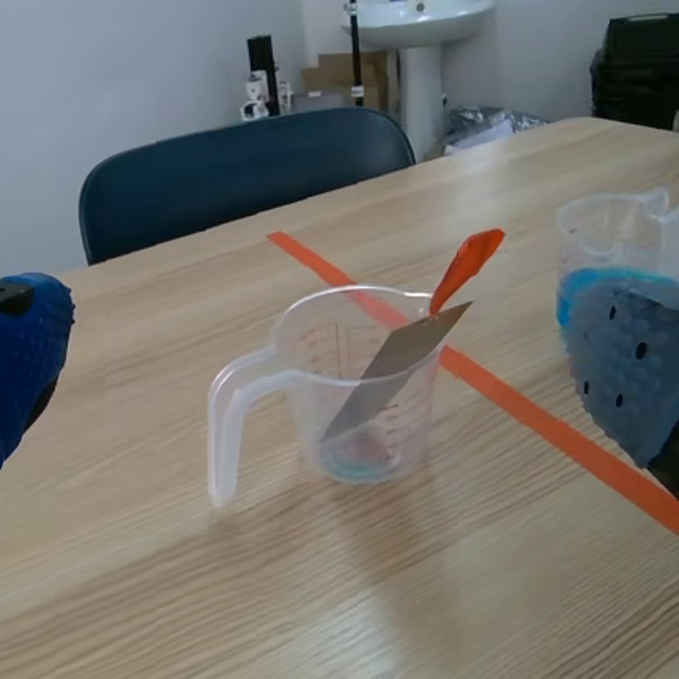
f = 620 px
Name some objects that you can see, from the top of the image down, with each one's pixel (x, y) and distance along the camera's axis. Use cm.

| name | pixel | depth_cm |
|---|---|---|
| cardboard box | [375, 65] | 244.2 |
| dark blue chair | [139, 199] | 73.8 |
| clear plastic measuring cup | [322, 347] | 37.8 |
| orange handled spatula | [393, 366] | 30.1 |

